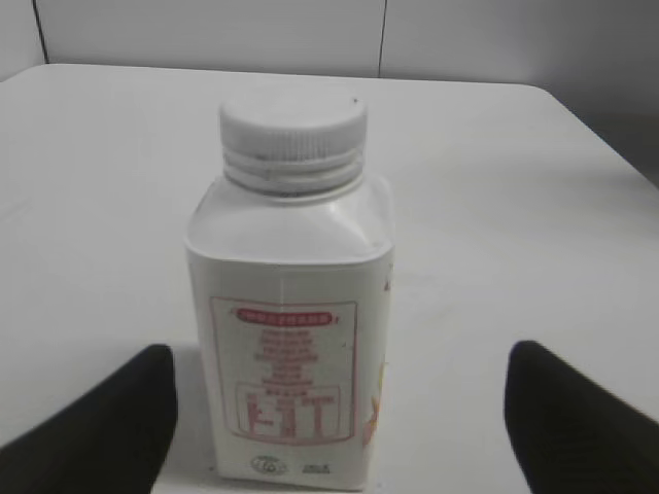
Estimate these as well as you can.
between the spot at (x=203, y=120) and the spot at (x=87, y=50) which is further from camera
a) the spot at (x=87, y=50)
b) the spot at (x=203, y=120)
a
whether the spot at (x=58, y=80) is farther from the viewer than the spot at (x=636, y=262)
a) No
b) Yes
b
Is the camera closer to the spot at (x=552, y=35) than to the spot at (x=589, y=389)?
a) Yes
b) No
b
